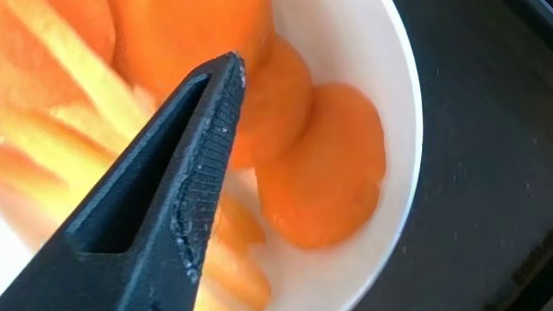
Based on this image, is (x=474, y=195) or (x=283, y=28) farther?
(x=474, y=195)

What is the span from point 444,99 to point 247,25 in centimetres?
6.2

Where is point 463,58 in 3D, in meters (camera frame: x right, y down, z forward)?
(0.055, -0.028, 0.166)

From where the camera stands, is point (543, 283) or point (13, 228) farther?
point (543, 283)

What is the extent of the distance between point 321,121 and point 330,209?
2.3 cm

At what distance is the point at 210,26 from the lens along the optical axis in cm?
15.0

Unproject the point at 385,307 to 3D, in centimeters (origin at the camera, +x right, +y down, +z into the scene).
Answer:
(3.5, 4.8, 18.9)

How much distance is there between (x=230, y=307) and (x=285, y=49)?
0.218 feet

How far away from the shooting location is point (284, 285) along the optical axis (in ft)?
0.51

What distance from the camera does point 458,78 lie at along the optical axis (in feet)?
0.55

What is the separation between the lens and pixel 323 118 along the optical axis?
0.15 metres

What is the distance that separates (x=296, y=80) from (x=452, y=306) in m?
0.09

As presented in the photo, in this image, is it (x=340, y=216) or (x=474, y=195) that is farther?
(x=474, y=195)

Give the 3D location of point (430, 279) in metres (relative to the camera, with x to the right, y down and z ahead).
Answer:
(0.049, 0.040, 0.187)

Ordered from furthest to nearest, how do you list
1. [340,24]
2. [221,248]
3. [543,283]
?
[543,283] > [221,248] > [340,24]

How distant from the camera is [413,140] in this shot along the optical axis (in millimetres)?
132

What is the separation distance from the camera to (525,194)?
180mm

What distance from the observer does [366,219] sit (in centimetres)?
14.5

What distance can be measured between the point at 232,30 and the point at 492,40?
0.08m

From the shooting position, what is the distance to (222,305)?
6.11 inches

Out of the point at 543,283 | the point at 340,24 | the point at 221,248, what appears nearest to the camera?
the point at 340,24

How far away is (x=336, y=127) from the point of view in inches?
5.93
